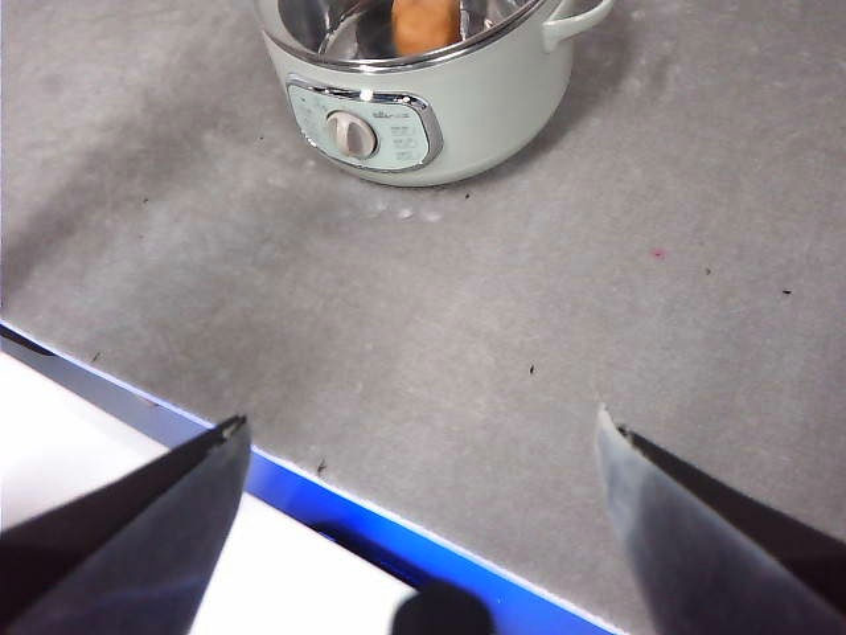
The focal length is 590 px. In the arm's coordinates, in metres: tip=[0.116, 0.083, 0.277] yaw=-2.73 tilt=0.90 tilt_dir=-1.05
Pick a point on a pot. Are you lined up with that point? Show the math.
Pot: at (424, 113)
Where the gripper would land, going straight down: (489, 575)
Gap right in the image ~ -0.026 m
Gap up in the image ~ 0.282 m
Image right, in the arm's axes = (cos(yaw), sin(yaw)) = (cos(-2.73), sin(-2.73)) = (-0.916, -0.400)
Image up, in the arm's axes = (-sin(yaw), cos(yaw)) = (0.400, -0.916)
Move = gap right * image right + gap up * image up = -0.026 * (-0.916, -0.400) + 0.282 * (0.400, -0.916) = (0.137, -0.248) m
Target = tip + move = (0.116, 0.083) + (0.137, -0.248) = (0.253, -0.165) m
Distance to move = sqrt(0.137**2 + (-0.248)**2) = 0.283 m
Lined up (within 0.02 m)? 0.283 >= 0.02, so no
